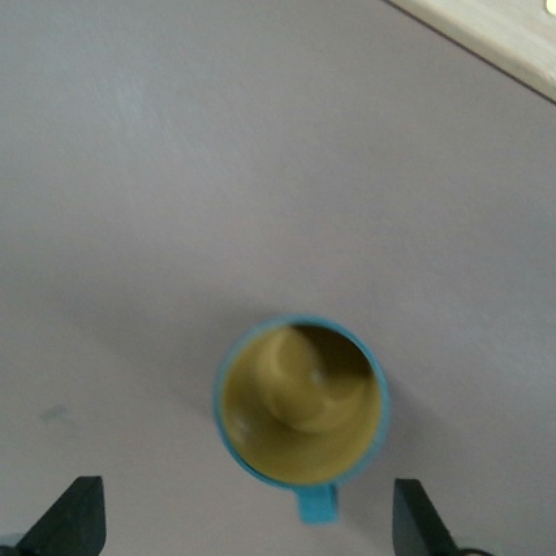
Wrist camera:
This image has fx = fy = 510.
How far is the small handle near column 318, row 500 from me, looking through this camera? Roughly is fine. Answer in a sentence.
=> The small handle near column 318, row 500 has a depth from the camera of 25 centimeters.
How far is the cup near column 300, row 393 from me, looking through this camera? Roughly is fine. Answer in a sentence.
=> The cup near column 300, row 393 has a depth from the camera of 33 centimeters.
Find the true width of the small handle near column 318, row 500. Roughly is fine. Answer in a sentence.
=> The width across the small handle near column 318, row 500 works out to 2 centimeters.
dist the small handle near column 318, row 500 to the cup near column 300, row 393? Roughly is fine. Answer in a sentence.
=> A straight line from the small handle near column 318, row 500 to the cup near column 300, row 393 would be 9 centimeters long.
